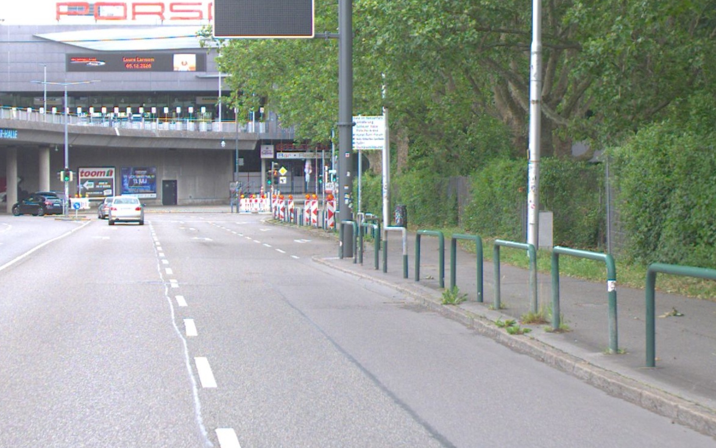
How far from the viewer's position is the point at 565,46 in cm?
4925

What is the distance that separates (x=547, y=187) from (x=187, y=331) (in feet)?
102

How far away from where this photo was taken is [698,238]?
3346cm

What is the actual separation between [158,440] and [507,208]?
4995 cm

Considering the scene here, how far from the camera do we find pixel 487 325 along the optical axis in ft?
82.7

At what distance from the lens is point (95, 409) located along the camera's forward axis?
14886mm

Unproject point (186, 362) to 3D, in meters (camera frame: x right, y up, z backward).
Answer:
(-1.58, -1.27, -19.25)

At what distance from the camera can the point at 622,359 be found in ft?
62.3

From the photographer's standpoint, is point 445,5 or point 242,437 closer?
point 242,437

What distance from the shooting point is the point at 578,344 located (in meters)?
20.6

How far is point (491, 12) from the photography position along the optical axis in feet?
160

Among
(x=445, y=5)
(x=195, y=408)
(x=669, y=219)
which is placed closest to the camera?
(x=195, y=408)

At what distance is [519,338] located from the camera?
22.8m

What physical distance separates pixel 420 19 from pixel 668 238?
11.4 meters

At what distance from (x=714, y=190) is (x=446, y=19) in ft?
47.4

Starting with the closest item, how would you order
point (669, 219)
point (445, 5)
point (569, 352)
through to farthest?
1. point (569, 352)
2. point (669, 219)
3. point (445, 5)

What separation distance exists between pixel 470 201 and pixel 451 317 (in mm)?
51684

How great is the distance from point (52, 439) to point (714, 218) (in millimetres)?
20667

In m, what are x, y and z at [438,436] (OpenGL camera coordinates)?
(0.52, -1.38, -13.65)

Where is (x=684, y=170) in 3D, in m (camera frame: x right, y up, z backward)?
(5.39, 0.88, -34.80)

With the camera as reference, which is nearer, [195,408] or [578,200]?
[195,408]

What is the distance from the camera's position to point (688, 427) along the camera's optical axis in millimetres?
14420

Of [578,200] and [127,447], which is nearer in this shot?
[127,447]
